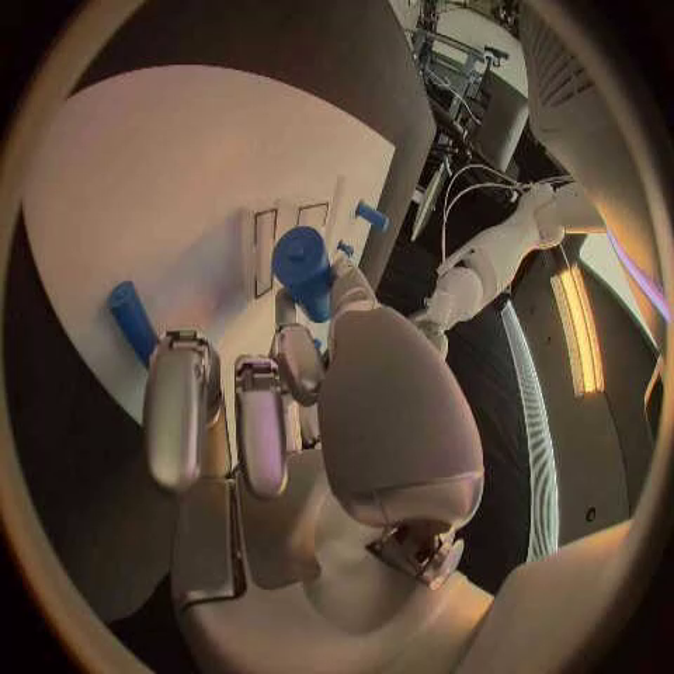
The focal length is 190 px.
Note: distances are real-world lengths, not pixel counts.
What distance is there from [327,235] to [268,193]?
99 mm

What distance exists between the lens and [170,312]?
86 millimetres

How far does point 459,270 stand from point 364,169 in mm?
244

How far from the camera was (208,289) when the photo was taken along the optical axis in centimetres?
10.6

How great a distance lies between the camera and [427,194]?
53.22 inches

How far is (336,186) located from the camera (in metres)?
0.171

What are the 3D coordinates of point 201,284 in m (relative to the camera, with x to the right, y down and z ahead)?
(-0.081, -0.025, 0.099)

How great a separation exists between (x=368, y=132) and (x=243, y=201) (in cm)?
16.5

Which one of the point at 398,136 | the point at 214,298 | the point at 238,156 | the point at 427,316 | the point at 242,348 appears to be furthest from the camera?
the point at 427,316

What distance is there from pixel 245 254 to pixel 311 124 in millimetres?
91

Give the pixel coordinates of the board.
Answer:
(169,184)

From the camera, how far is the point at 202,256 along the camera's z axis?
91mm

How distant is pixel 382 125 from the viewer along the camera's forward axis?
180 millimetres

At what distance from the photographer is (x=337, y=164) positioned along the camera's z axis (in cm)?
15.4

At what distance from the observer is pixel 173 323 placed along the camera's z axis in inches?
3.54

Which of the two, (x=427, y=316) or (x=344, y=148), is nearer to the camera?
(x=344, y=148)

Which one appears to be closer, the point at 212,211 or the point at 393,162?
the point at 212,211

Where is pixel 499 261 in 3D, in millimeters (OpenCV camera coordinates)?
(326, -115, 276)
